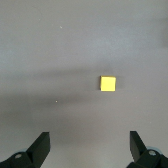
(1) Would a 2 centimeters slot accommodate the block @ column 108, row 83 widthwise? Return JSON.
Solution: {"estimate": false}
